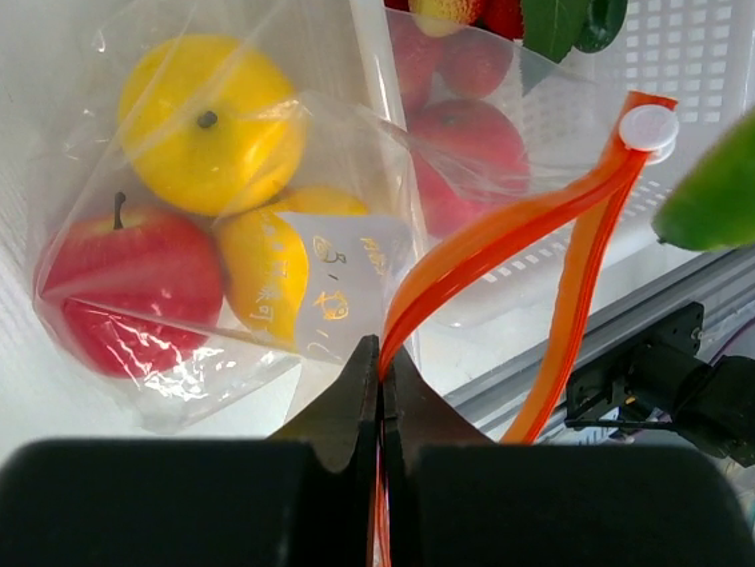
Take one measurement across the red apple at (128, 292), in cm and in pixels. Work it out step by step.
Physical span ≈ 7.2 cm
Opposite edges: (75, 355), (190, 221)
Span in the image = √((190 - 75)² + (355 - 221)²) = 177 px
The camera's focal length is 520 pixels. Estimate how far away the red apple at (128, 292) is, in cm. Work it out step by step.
Distance from the camera = focal length · physical span / span in the image = 520 · 7.2 / 177 = 21.2 cm
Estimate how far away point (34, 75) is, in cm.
23.4
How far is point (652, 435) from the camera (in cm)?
55.7
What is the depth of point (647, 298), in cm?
52.6
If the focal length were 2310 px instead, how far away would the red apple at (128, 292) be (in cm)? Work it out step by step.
Distance from the camera = focal length · physical span / span in the image = 2310 · 7.2 / 177 = 94.0 cm
